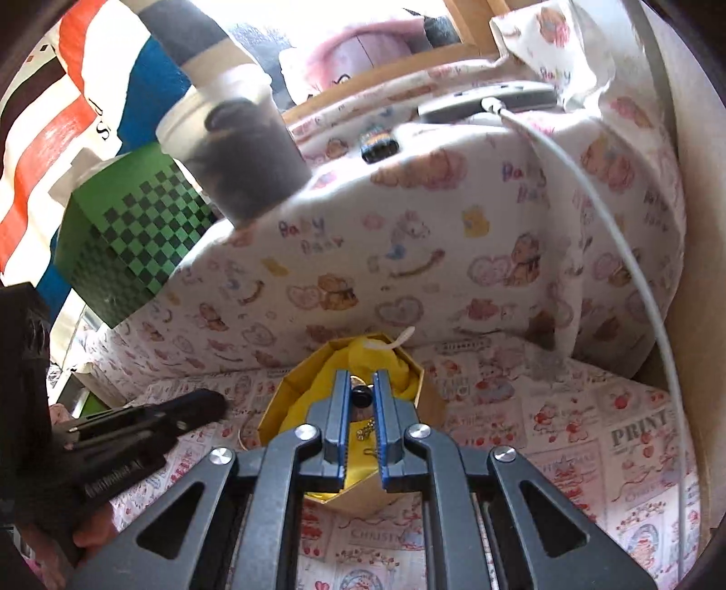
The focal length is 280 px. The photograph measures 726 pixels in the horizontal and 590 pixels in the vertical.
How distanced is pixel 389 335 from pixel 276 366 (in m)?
0.134

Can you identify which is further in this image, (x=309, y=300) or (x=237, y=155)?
(x=309, y=300)

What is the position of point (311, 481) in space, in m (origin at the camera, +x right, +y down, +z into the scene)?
(-0.013, 0.045, 0.061)

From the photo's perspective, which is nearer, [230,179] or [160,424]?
[160,424]

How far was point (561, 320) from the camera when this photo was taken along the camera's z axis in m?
0.152

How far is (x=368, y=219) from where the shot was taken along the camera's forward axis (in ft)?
0.475

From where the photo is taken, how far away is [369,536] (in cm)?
12.2

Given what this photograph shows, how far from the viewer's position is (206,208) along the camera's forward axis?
27.1cm

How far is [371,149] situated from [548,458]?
0.691ft

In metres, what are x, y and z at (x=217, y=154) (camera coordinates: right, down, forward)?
(-0.095, -0.100, 0.146)

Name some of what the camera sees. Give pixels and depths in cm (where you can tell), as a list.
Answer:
- white cable [616, 237]
- dark cup [244, 159]: 15.3 cm
- green checkered box [131, 235]: 17.8 cm

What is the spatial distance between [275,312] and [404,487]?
181mm

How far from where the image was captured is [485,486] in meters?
0.058

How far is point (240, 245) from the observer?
6.80 inches

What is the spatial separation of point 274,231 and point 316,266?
0.035 meters

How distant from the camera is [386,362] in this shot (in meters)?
0.159

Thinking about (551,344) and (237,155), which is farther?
(551,344)

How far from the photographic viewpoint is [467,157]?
0.115m
